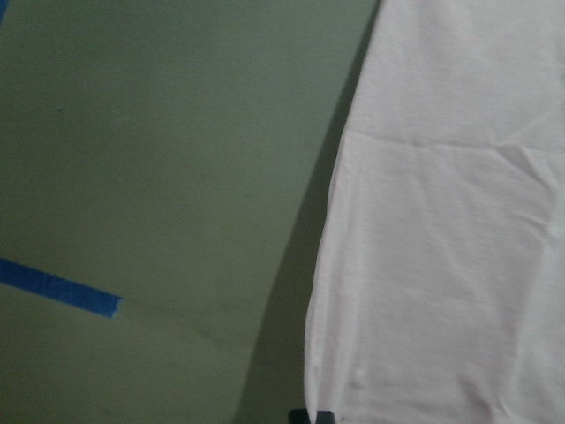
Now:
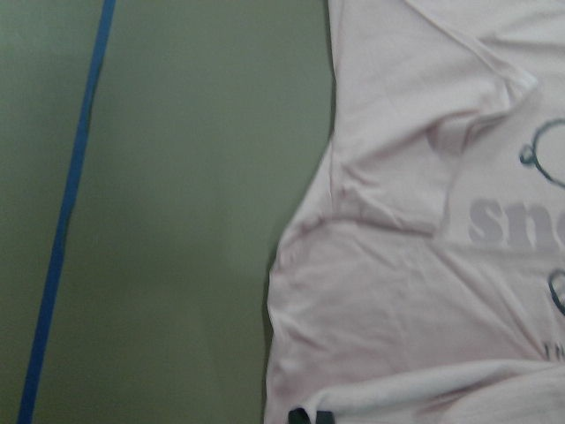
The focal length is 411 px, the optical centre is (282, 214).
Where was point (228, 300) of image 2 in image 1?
out of view
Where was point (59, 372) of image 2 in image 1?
out of view
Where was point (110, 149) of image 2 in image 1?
out of view
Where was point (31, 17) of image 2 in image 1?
out of view
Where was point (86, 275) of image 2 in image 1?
out of view
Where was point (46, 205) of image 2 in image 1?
out of view
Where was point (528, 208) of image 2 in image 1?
out of view
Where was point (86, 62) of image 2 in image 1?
out of view
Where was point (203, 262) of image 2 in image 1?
out of view
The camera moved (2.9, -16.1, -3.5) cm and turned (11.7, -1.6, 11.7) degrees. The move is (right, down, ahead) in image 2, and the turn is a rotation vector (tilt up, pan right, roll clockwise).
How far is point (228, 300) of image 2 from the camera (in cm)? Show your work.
Same point in image 1: out of view, so can't triangulate
Depth ≈ 29.3 cm
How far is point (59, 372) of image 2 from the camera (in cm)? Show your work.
Same point in image 1: out of view, so can't triangulate
Depth ≈ 28.3 cm
